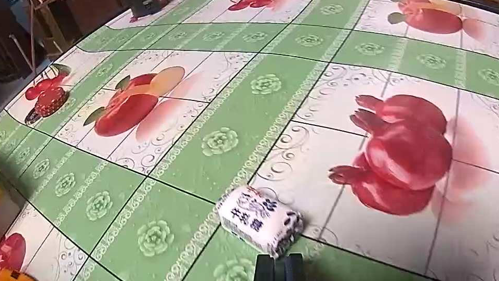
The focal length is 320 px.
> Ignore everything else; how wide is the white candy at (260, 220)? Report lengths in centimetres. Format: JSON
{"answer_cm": 2.4}
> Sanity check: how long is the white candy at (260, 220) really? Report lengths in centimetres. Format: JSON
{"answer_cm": 3.9}
